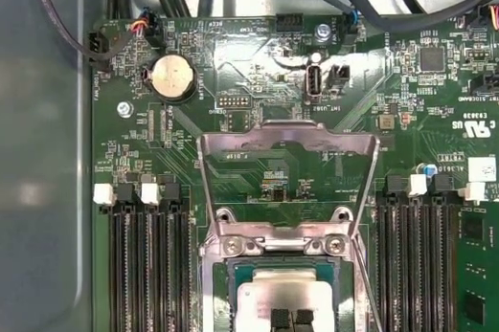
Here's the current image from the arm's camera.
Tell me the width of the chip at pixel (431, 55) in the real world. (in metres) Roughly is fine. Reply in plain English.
Around 0.01 meters across.

